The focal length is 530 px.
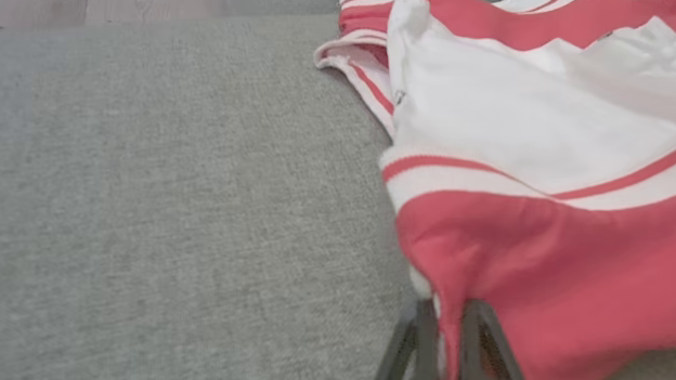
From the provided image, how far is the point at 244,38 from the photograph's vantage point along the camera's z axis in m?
0.242

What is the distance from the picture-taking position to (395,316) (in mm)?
115

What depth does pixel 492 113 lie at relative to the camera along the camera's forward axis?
163mm

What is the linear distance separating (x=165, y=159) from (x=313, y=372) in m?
0.086

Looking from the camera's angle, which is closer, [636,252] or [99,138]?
[636,252]

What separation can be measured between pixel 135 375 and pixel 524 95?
0.444 feet

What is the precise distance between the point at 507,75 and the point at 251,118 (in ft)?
0.281

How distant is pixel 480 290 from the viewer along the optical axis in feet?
0.346

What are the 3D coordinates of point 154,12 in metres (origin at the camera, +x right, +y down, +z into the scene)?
(-0.359, -0.351, 1.219)

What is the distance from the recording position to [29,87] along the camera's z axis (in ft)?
0.676

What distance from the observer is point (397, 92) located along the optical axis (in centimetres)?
17.5

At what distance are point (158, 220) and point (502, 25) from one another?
0.168 meters

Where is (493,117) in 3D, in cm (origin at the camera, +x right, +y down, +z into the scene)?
(4.7, -2.3, 16.1)

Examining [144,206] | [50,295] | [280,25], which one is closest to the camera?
[50,295]

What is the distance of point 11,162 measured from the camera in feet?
0.546

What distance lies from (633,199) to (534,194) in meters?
0.036

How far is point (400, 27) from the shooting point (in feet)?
0.644

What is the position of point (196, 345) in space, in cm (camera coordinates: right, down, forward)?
(-2.9, 3.2, 11.2)

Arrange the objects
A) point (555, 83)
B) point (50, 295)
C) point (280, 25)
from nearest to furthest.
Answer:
point (50, 295), point (555, 83), point (280, 25)

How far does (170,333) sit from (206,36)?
161mm

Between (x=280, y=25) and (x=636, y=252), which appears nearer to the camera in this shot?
(x=636, y=252)

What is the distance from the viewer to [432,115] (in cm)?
16.4
